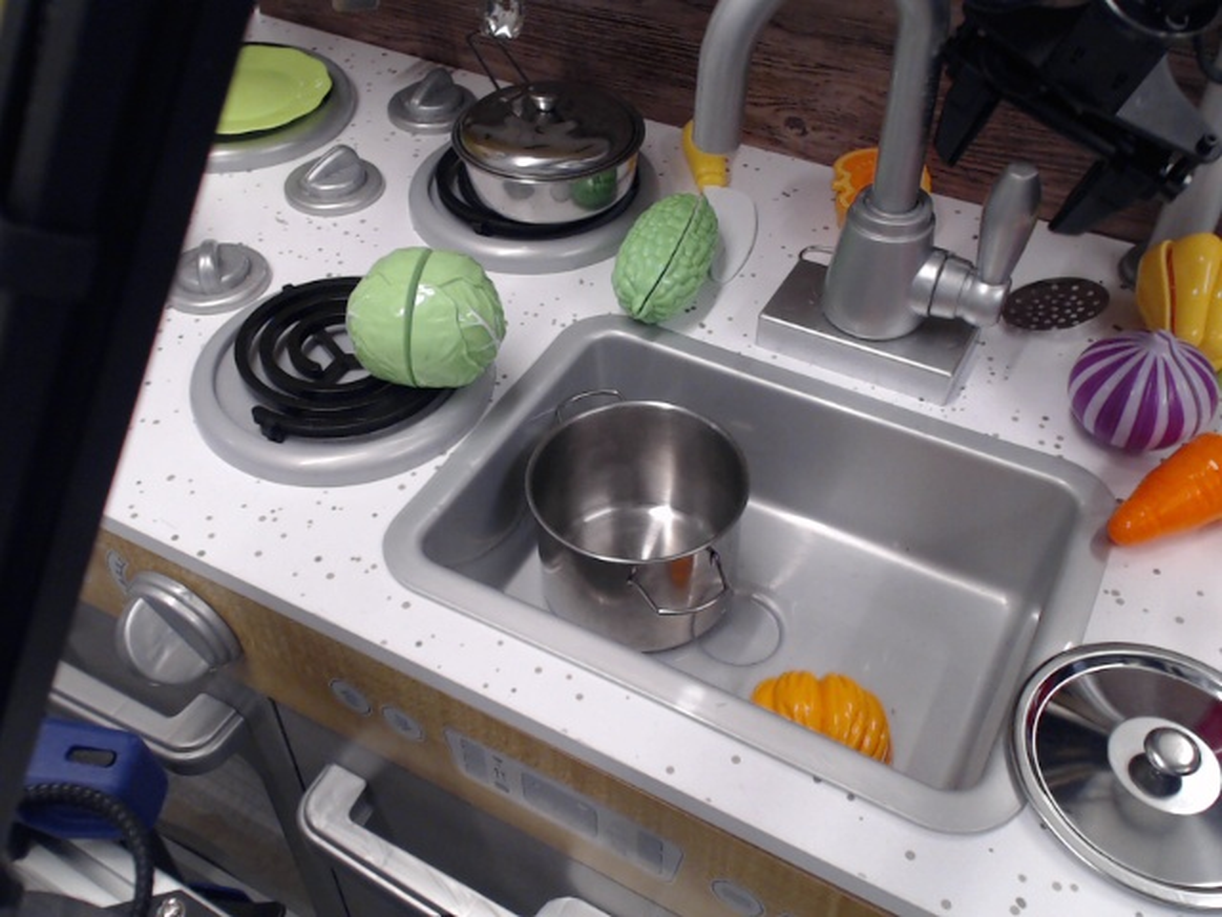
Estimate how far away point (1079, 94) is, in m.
0.41
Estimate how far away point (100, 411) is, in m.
0.16
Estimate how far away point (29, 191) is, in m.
0.14
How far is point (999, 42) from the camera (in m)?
0.42
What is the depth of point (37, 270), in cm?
14.6
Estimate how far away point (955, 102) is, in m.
0.45
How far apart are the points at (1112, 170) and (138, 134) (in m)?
0.38
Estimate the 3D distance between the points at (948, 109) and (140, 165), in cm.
37.6
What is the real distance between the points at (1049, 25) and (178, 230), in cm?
36.8
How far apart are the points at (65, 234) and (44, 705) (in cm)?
8.2
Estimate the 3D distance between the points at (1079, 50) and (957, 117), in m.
0.07
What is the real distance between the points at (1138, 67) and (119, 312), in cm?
35.1
